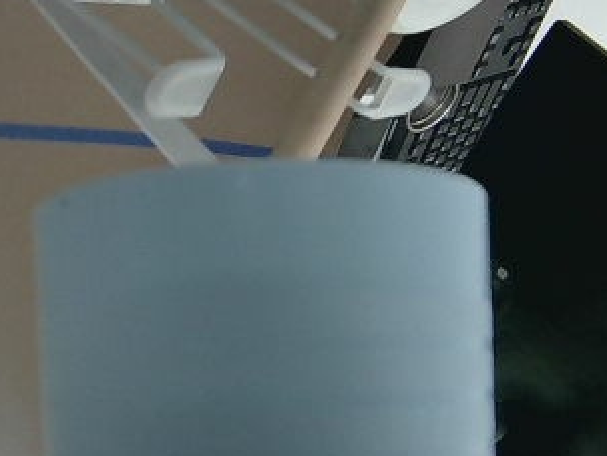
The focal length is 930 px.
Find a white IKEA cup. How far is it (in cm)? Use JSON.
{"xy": [270, 404], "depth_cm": 10.6}
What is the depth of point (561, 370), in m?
0.652
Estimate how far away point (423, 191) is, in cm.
11.6
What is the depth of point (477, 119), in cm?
93.0
